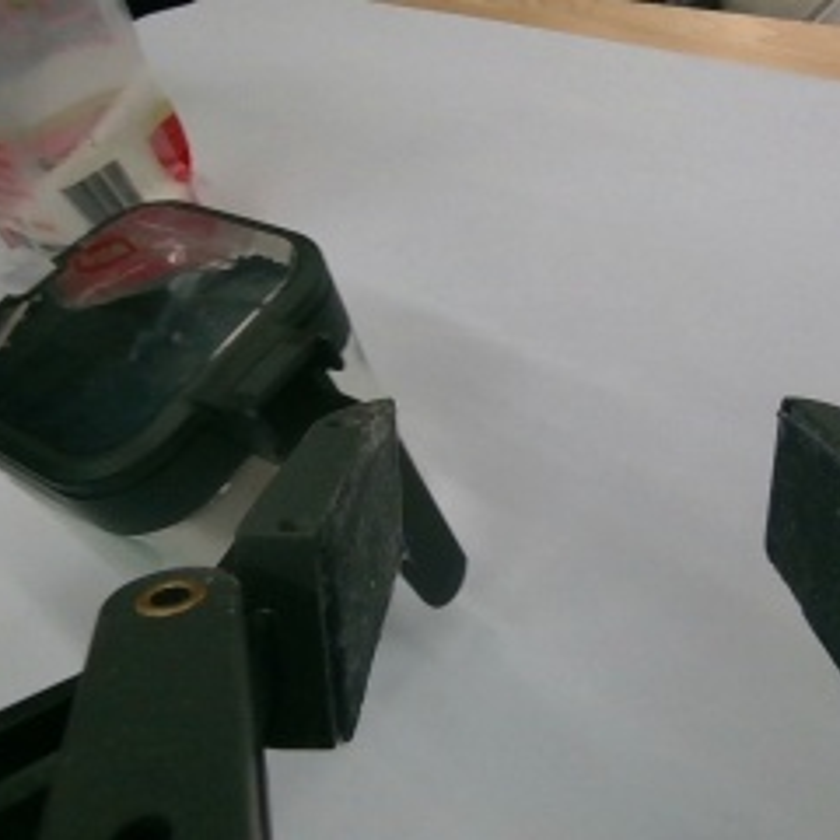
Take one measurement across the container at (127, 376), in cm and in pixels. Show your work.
Physical size ≈ 7.4 cm
Edge pixels: (38, 492), (308, 242)
Apparent size = sqrt((308 - 38)^2 + (492 - 242)^2) = 368 px
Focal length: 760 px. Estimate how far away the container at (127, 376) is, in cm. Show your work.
Distance from the camera = focal length * physical size / apparent size = 760 * 7.4 / 368 = 15.3 cm
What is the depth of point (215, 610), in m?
0.065
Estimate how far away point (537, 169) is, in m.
0.333
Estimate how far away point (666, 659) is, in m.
0.185
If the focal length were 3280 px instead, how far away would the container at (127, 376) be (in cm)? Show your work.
Distance from the camera = focal length * physical size / apparent size = 3280 * 7.4 / 368 = 66.0 cm
